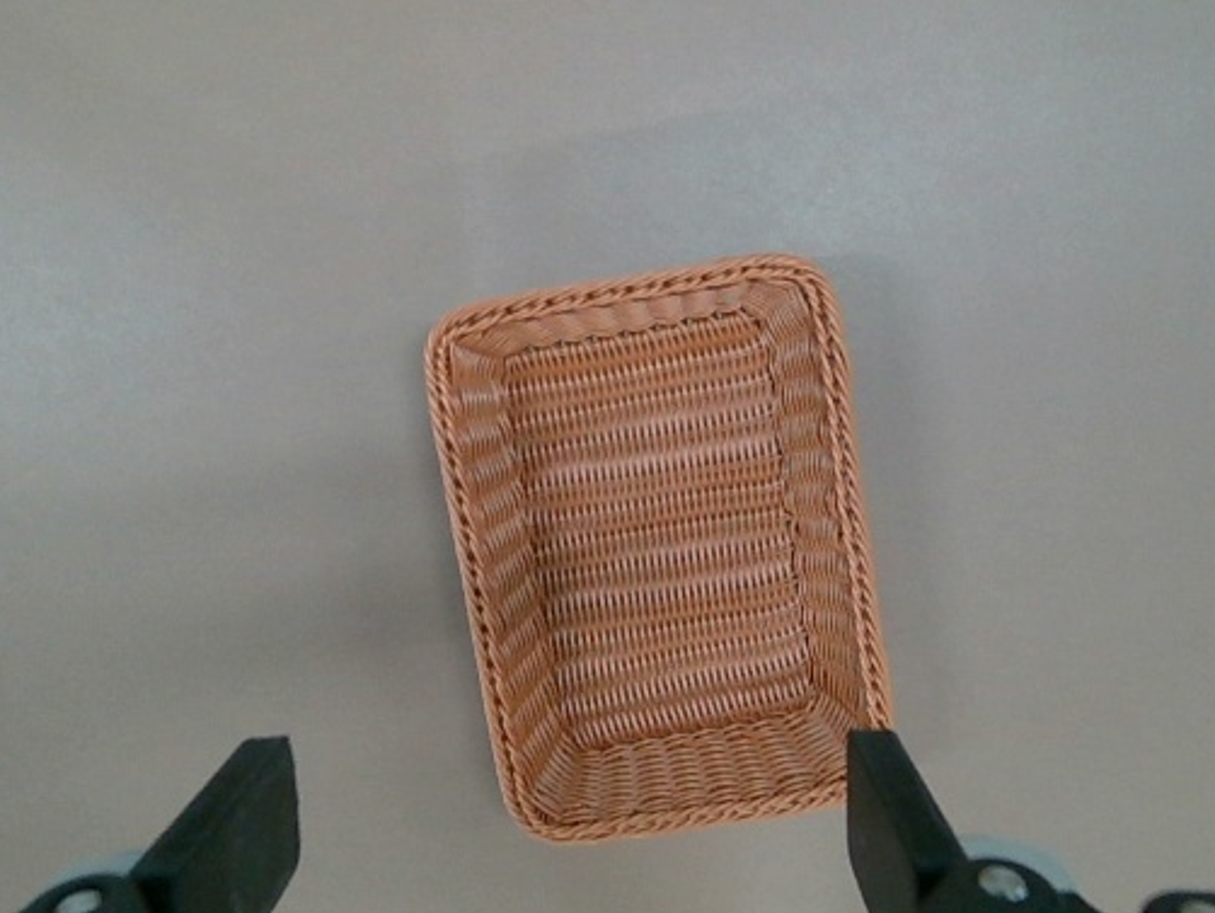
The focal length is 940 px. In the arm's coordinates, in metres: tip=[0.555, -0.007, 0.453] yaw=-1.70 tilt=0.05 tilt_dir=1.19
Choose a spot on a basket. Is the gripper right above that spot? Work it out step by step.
Basket: pixel (647, 439)
Spot straight below the gripper: (647, 430)
Offset right in the image ≈ 0.000 m
Offset up in the image ≈ -0.006 m
Image right, in the arm's axes = (cos(yaw), sin(yaw)) = (cos(-1.70), sin(-1.70)) = (-0.129, -0.992)
Image up, in the arm's axes = (-sin(yaw), cos(yaw)) = (0.992, -0.129)
Move = offset right × image right + offset up × image up = 0.000 × (-0.129, -0.992) + (-0.006) × (0.992, -0.129) = (-0.006, 0.001) m
Target = tip + move = (0.555, -0.007) + (-0.006, 0.001) = (0.549, -0.006) m
Distance to move = √((-0.006)² + 0.001²) = 0.006 m
Lined up (within 0.02 m)? 0.006 < 0.02, so yes
